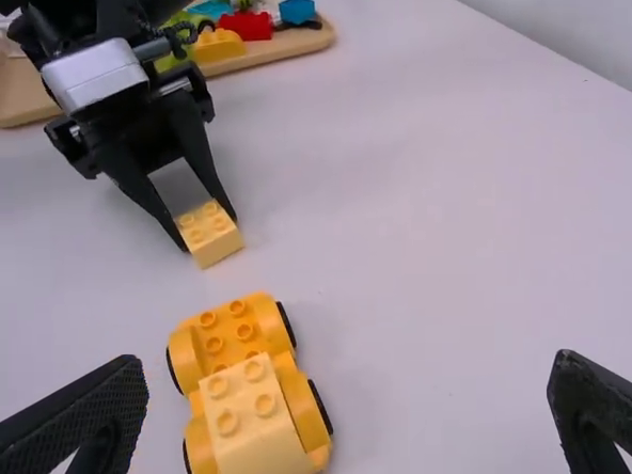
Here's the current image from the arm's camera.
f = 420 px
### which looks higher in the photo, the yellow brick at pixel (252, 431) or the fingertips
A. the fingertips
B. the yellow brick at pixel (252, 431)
A.

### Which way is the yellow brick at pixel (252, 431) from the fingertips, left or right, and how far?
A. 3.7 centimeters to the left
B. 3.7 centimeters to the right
A.

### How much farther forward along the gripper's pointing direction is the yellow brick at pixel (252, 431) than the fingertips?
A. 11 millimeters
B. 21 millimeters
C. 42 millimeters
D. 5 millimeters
C.

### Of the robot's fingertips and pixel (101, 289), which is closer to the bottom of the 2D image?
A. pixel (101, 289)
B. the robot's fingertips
B.

